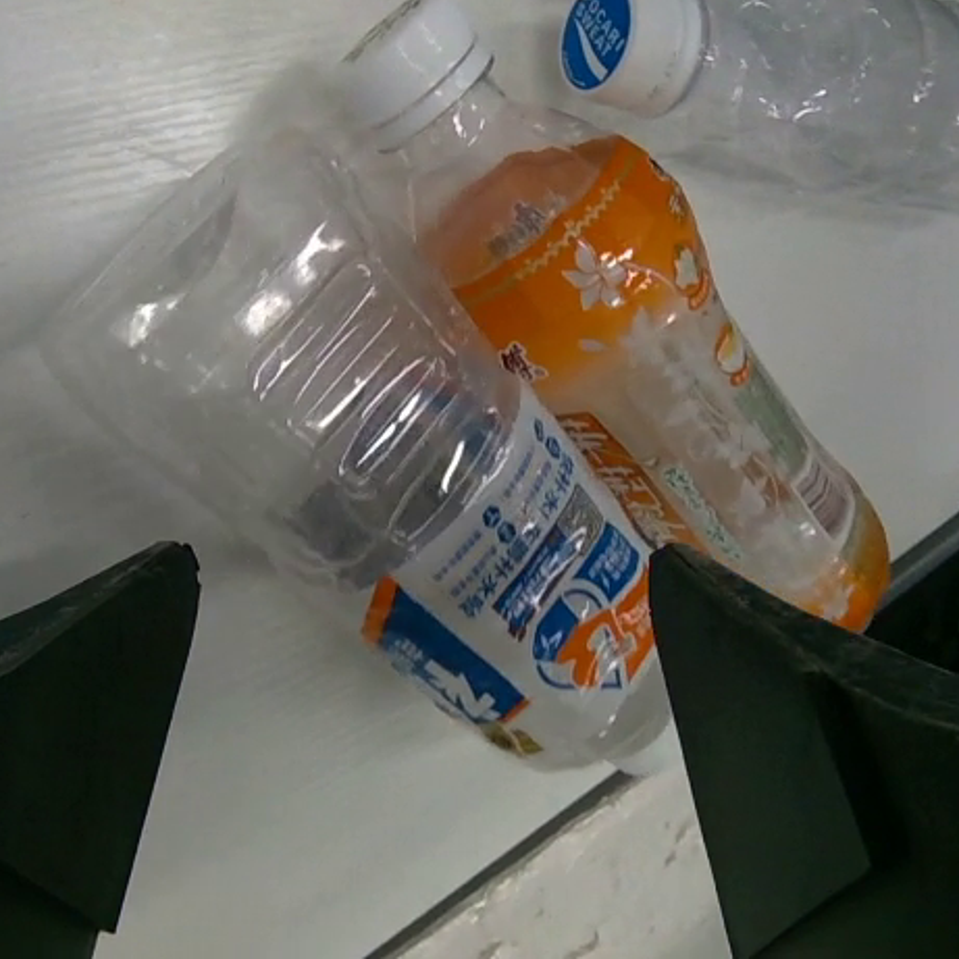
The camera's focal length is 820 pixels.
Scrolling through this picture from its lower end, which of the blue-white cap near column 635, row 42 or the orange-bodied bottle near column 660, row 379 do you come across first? the orange-bodied bottle
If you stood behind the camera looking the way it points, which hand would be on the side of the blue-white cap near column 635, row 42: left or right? right
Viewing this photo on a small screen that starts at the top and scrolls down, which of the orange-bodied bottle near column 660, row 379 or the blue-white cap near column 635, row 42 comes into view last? the orange-bodied bottle
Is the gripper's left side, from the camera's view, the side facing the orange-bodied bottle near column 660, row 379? no
